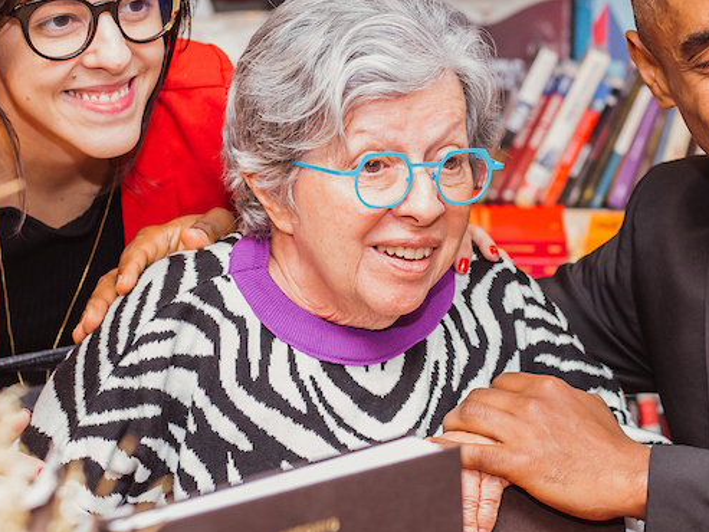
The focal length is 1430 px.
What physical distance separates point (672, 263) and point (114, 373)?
2.47 feet

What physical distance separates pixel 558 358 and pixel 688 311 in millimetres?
231

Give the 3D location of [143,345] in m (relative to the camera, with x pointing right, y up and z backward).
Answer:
(-0.24, -0.09, -1.64)

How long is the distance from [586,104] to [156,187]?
1139mm

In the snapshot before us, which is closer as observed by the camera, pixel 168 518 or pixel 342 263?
pixel 168 518

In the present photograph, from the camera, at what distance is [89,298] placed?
208cm

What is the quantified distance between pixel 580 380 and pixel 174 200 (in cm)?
73

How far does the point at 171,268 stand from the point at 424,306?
0.30m

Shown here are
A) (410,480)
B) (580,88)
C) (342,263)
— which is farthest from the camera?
(580,88)

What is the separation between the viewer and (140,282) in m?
1.72

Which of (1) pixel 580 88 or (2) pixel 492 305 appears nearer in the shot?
(2) pixel 492 305

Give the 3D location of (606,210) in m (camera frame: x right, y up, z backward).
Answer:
(0.53, 0.12, -2.97)

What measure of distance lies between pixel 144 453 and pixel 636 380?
0.74 metres

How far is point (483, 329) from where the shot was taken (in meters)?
1.75

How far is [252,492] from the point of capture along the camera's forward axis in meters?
1.00

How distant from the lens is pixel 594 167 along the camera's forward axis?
2.97m

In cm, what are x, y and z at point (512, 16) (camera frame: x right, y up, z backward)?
(35, 56, -314)

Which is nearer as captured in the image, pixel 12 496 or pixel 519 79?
pixel 12 496

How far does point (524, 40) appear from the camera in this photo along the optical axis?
3152 mm

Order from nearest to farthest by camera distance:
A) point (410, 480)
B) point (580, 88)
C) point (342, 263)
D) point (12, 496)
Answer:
point (12, 496) < point (410, 480) < point (342, 263) < point (580, 88)

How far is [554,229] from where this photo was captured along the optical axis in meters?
2.79

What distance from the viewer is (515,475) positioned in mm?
1475

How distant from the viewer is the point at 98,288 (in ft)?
6.09
